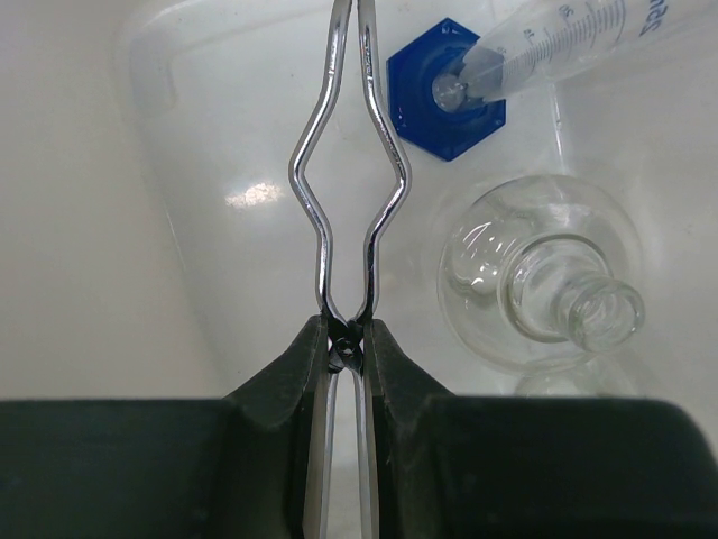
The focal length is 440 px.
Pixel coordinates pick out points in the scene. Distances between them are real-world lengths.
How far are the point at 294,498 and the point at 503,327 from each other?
0.378 feet

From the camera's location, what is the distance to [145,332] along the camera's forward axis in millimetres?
213

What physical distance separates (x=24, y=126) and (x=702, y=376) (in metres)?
0.289

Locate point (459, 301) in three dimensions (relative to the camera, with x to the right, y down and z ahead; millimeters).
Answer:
(40, 10, 165)

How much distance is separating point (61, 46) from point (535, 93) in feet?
0.675

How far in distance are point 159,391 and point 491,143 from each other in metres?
0.199

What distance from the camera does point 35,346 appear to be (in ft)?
0.691

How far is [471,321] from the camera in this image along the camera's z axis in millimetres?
164

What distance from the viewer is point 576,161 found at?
19.6cm

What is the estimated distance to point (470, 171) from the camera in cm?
20.2

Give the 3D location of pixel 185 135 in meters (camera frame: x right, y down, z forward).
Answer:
(-0.074, -0.061, 0.194)

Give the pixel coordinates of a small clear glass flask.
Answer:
(539,281)

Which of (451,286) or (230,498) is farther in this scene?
(451,286)

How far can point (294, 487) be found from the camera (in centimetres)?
6.2

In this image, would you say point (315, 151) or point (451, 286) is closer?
point (451, 286)

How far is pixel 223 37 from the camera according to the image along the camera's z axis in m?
0.186

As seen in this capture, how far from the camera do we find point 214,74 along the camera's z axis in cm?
18.9

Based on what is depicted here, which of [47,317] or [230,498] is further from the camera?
[47,317]
